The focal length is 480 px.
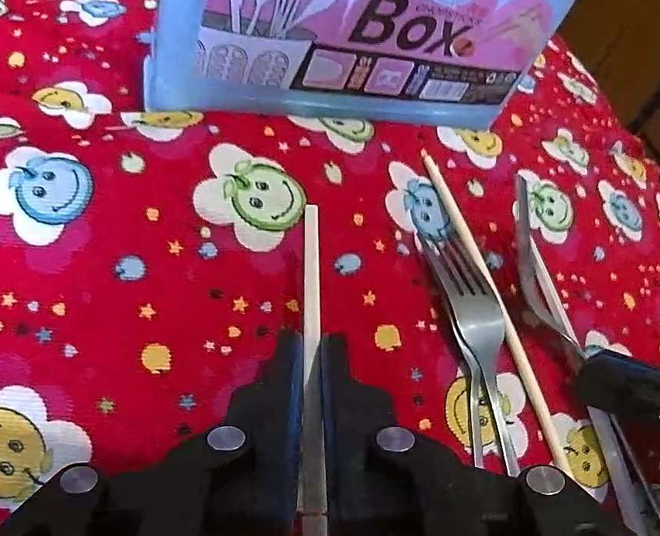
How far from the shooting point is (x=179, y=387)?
0.130 meters

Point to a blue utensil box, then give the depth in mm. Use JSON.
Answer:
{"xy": [366, 1], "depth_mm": 153}

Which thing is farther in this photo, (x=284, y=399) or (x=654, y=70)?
(x=654, y=70)

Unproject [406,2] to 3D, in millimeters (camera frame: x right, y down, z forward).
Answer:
(29, -98, 157)

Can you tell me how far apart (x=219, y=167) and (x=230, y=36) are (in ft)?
0.160

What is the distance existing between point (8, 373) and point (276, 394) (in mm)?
79

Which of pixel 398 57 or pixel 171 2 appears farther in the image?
pixel 398 57

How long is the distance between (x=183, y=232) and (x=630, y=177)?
0.924 feet

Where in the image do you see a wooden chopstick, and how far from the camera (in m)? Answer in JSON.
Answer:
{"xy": [514, 342], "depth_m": 0.172}

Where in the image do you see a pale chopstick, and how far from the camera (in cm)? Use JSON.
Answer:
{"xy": [311, 278], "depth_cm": 15.0}

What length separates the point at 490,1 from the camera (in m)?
0.163

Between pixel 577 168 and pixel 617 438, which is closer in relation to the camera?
pixel 617 438

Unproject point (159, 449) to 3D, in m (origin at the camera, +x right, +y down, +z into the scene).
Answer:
(-0.045, 0.050, 0.117)

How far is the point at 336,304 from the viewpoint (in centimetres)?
15.9

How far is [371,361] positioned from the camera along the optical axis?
5.97 inches

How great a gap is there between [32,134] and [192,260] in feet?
0.287

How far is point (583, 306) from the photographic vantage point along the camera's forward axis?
20.0 centimetres

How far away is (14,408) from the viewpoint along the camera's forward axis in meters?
0.106

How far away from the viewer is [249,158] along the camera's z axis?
0.169 metres

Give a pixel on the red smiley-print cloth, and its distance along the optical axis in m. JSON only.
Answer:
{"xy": [17, 310], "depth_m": 0.121}

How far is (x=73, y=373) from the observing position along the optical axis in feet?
0.391
